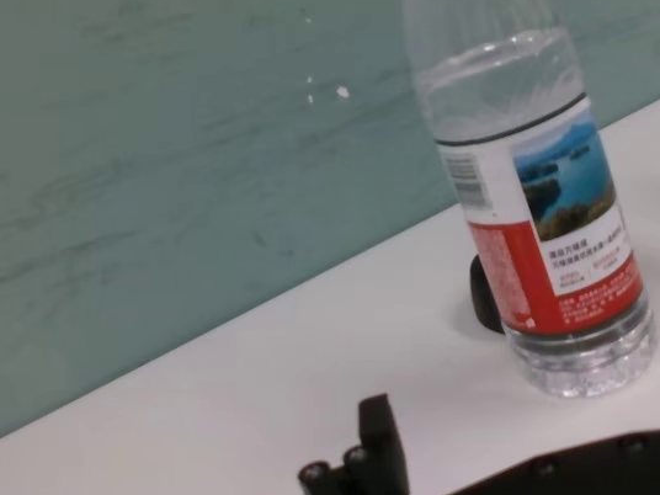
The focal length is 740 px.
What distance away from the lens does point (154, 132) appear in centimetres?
52.4

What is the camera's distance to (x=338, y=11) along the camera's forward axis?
21.72 inches

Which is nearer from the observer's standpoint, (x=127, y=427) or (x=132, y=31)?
(x=127, y=427)

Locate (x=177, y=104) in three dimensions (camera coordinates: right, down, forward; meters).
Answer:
(-0.106, -0.101, 0.526)

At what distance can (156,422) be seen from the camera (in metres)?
0.46

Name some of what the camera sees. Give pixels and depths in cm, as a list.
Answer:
- bottle [541, 180]: 27.7 cm

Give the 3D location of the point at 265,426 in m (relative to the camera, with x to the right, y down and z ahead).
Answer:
(-0.035, 0.096, 0.402)

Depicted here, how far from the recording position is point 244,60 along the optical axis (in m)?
0.54

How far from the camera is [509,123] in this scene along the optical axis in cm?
27.1

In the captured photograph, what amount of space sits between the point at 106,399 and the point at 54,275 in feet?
0.30

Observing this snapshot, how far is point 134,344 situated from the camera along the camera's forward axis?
1.795 ft

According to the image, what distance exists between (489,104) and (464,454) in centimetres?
14.8

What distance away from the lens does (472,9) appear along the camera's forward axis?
270 mm

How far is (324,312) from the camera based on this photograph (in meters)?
0.51

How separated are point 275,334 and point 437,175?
197mm

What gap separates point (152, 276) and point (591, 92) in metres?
0.40

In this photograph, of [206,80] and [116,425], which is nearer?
[116,425]

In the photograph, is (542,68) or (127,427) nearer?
(542,68)
